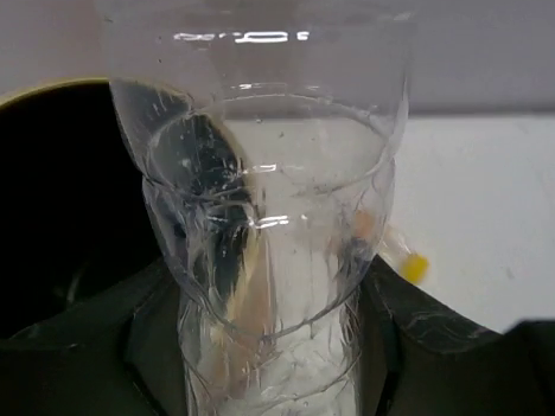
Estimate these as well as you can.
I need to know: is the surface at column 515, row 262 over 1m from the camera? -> no
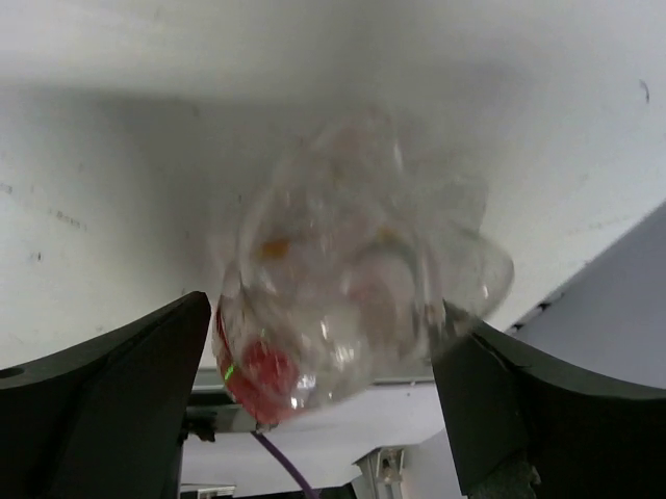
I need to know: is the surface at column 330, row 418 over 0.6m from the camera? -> no
